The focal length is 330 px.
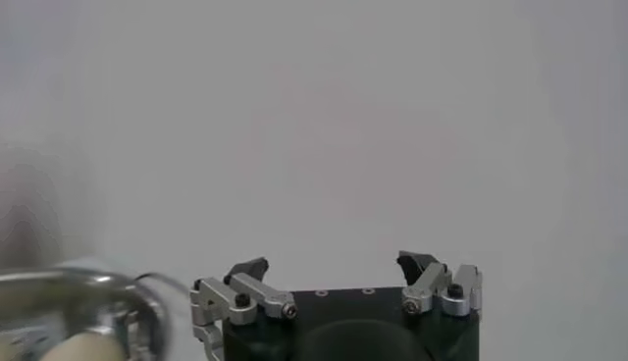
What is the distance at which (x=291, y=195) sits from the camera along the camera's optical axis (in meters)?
0.45

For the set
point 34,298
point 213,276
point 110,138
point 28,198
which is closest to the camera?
point 34,298

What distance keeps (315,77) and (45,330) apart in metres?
0.43

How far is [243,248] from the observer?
526 millimetres

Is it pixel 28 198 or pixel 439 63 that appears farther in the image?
pixel 28 198

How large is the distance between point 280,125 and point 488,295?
323mm

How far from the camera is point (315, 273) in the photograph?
453 mm

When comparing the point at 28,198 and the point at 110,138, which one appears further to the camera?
the point at 28,198

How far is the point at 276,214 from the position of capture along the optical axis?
476mm

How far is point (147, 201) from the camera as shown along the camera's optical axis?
66.9 centimetres

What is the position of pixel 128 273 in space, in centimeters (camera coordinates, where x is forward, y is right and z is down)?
(71.6, -42.0, 19.7)

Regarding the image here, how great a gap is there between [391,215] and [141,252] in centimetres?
58.7

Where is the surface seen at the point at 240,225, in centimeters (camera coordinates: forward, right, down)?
(52.2, -12.3, 6.5)

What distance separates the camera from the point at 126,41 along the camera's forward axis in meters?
0.64

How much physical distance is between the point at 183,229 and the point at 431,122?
0.49m

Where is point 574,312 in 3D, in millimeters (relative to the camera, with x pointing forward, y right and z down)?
(297, 237, 118)

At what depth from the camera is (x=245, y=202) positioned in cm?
50.8

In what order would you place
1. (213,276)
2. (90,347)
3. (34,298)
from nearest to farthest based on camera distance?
(90,347) < (34,298) < (213,276)

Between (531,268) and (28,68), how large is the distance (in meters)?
1.16

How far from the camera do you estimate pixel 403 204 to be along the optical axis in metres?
0.37

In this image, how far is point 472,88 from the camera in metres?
0.31

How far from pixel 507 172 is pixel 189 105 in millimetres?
485

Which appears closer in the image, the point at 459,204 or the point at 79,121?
the point at 459,204
